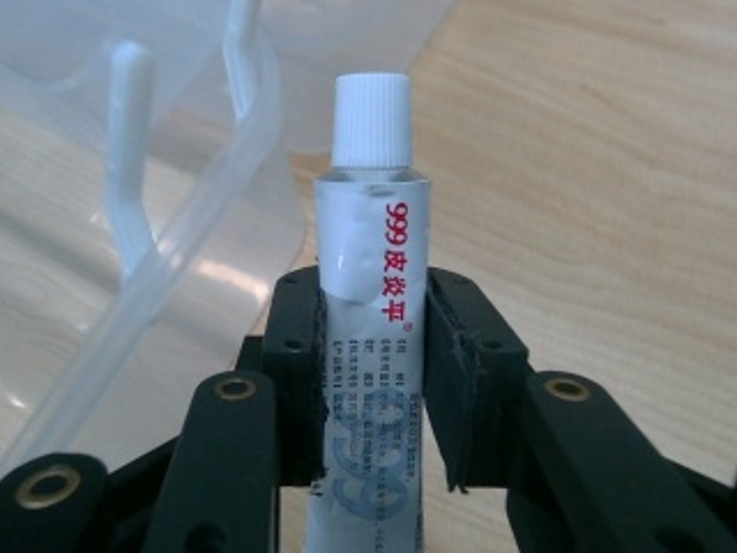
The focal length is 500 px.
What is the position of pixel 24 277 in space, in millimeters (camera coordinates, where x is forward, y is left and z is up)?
(238, 174, -1)

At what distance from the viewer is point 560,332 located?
0.222 metres

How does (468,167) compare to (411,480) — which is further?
(468,167)

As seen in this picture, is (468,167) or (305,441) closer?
(305,441)

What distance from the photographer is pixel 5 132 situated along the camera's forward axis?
0.891 feet

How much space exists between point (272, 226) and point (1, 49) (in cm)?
22.6

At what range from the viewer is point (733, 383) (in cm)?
21.2

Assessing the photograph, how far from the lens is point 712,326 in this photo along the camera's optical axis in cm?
22.1

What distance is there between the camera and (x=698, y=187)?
9.62 inches

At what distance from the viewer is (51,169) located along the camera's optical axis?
26.1 centimetres

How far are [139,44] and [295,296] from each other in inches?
10.86

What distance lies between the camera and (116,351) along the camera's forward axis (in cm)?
22.2

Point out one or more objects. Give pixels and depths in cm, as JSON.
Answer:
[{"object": "white tube", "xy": [367, 300], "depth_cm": 9.0}]

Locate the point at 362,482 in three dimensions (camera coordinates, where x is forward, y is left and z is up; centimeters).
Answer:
(9.2, 0.1, -3.8)

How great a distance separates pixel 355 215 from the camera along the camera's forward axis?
87 millimetres

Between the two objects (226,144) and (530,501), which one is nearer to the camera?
(530,501)

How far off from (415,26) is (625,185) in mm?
143

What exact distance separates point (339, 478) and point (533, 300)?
0.159 m
